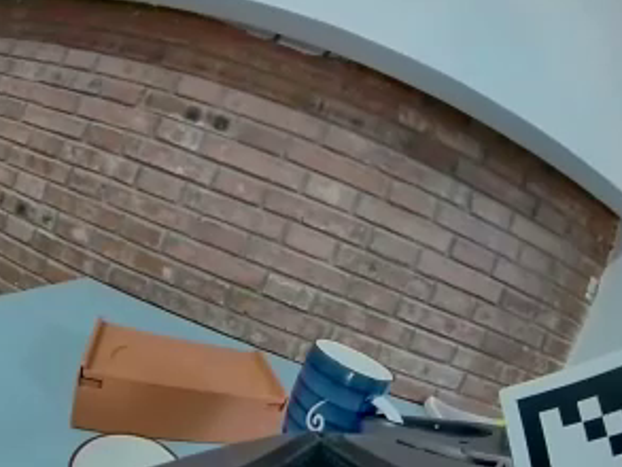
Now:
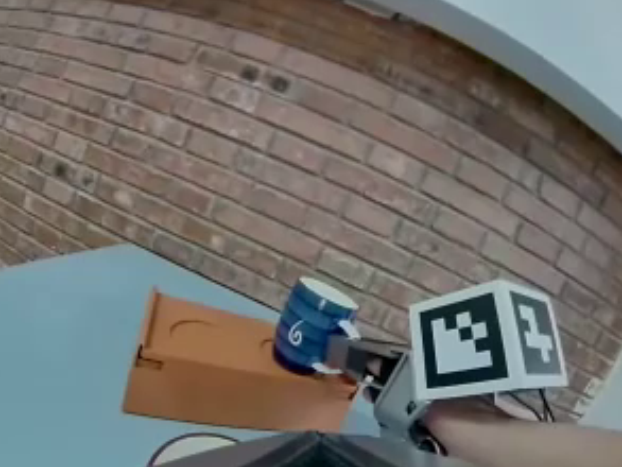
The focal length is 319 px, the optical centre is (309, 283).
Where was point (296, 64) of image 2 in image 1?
[235, 104]
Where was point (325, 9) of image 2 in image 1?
[261, 50]
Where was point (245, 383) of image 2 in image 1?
[178, 398]
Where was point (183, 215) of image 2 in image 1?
[136, 249]
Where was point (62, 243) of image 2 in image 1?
[24, 278]
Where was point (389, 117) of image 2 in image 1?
[322, 149]
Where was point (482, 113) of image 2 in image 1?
[410, 139]
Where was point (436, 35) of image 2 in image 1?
[364, 69]
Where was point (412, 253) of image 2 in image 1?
[351, 274]
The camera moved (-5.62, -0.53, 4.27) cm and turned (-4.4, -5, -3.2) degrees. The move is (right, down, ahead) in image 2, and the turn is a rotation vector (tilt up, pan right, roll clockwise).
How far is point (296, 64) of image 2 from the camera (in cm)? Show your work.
In image 1: (235, 104)
Lens distortion: too large to triangulate
Depth: about 57.3 cm
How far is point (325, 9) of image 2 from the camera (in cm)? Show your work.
In image 1: (261, 50)
Lens distortion: too large to triangulate
Depth: about 54.1 cm
